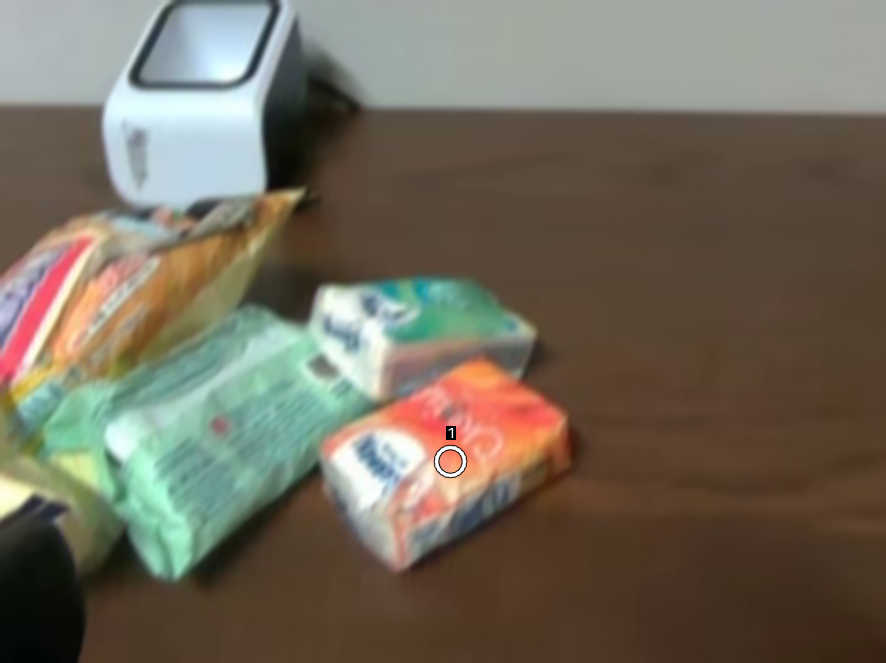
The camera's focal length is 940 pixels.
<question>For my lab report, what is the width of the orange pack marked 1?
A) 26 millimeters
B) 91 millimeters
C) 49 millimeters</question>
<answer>C)</answer>
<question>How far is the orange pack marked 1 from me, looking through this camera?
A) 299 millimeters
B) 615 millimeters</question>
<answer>A)</answer>
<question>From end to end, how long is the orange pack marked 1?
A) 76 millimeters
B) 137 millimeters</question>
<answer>A)</answer>
